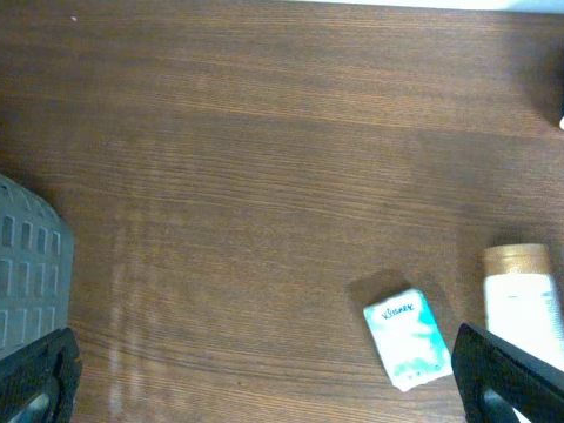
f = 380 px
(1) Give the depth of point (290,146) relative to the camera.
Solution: 411 mm
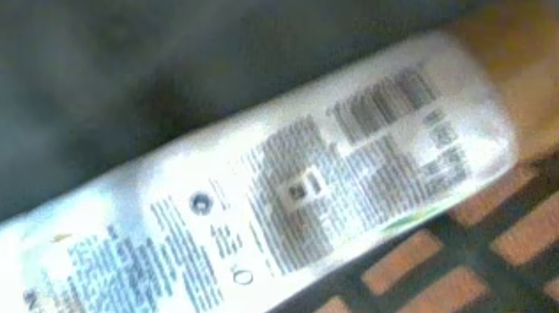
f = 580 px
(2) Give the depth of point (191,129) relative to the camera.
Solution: 191 mm
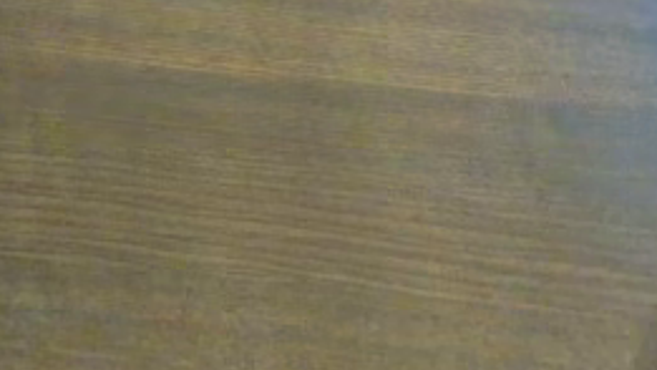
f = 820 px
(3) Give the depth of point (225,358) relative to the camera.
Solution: 378 mm
